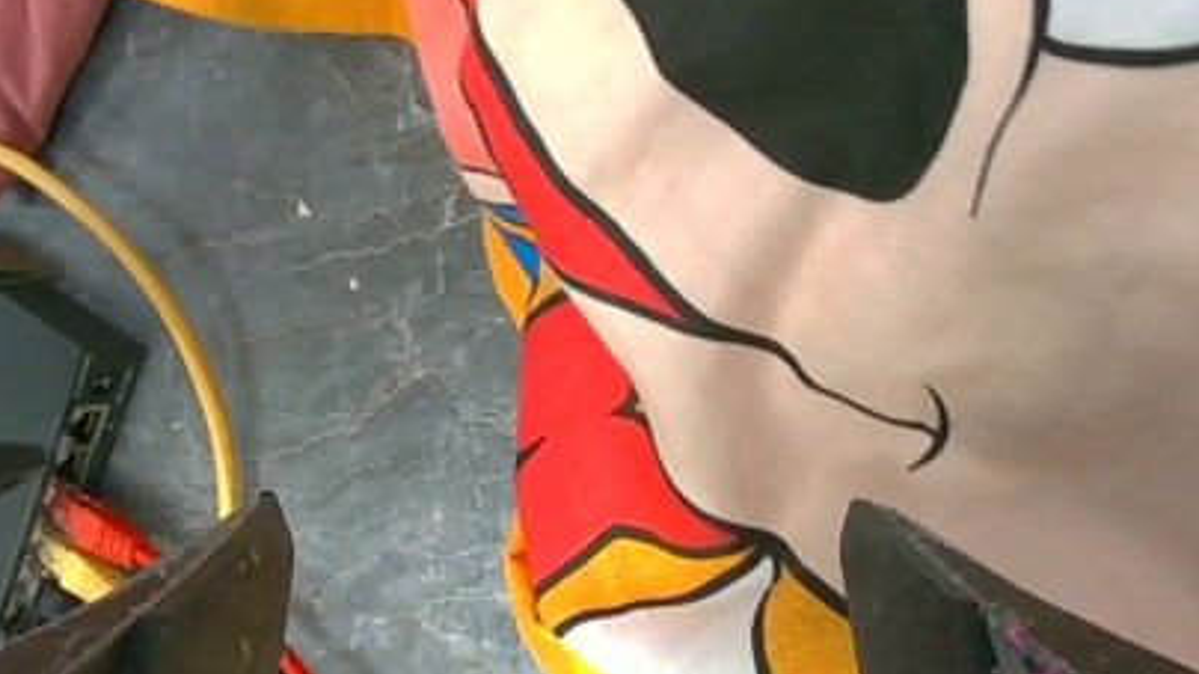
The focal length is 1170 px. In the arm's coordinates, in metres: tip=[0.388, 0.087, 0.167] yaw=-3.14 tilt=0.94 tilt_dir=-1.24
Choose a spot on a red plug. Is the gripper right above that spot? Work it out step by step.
Red plug: pixel (90, 527)
Going straight down, the gripper lands at: (685, 495)
Offset right in the image ≈ -0.229 m
Offset up in the image ≈ -0.028 m
Image right, in the arm's axes = (cos(yaw), sin(yaw)) = (cos(-3.14), sin(-3.14)) = (-1.000, -0.002)
Image up, in the arm's axes = (-sin(yaw), cos(yaw)) = (0.002, -1.000)
Move = offset right × image right + offset up × image up = -0.229 × (-1.000, -0.002) + (-0.028) × (0.002, -1.000) = (0.229, 0.028) m
Goal = tip + move = (0.388, 0.087) + (0.229, 0.028) = (0.617, 0.115) m
Length of the move = √(0.229² + 0.028²) = 0.231 m
Lined up (within 0.02 m)? 0.231 ≥ 0.02, so no
